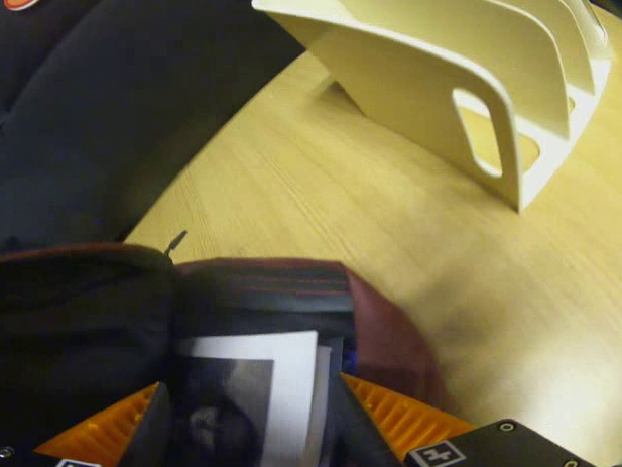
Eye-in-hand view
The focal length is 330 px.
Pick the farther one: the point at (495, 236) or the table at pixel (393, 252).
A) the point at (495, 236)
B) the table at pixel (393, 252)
B
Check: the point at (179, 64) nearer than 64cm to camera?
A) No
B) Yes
B
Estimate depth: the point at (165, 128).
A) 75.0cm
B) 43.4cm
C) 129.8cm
B
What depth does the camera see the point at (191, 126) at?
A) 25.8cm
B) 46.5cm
B
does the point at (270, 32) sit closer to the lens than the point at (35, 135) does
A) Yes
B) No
B
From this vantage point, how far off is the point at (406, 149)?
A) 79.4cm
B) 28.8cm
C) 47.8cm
B
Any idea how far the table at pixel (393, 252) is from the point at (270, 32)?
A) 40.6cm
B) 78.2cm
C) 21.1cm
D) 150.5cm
A
